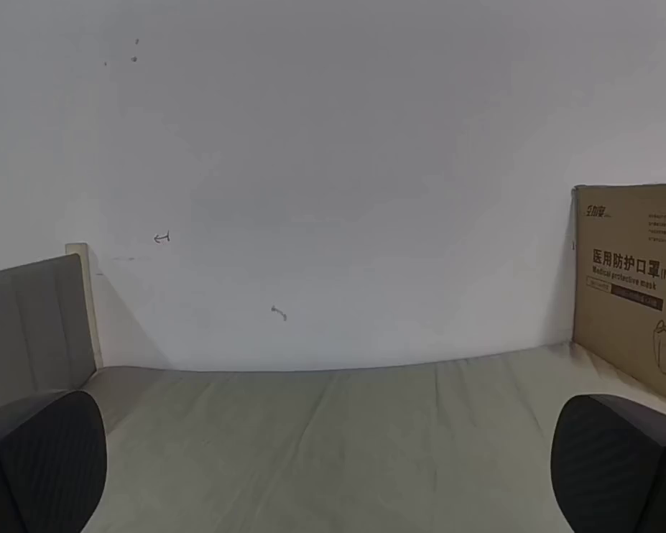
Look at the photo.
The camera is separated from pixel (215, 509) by 574 mm.
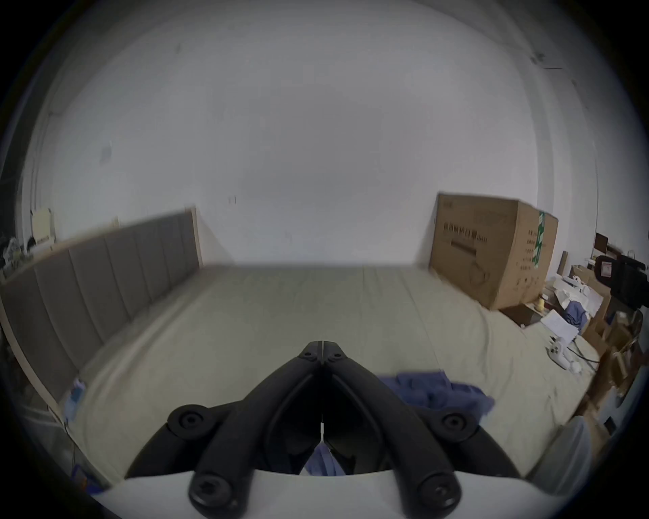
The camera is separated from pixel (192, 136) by 831 mm.
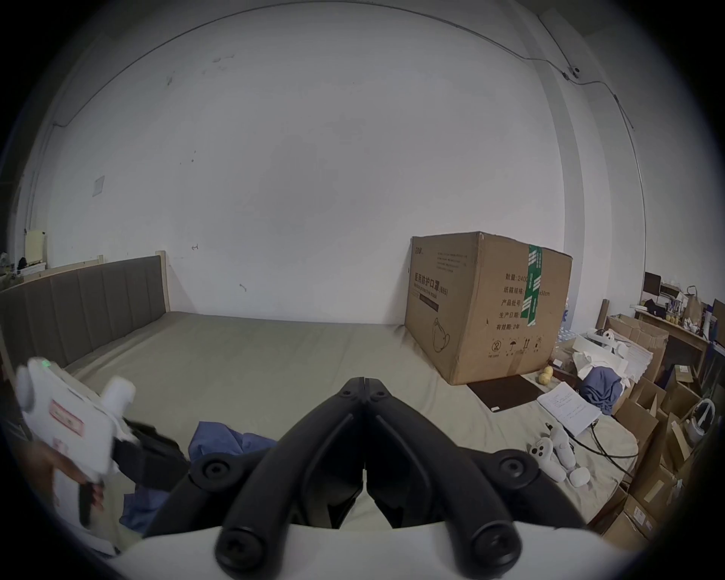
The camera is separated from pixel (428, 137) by 1008 mm.
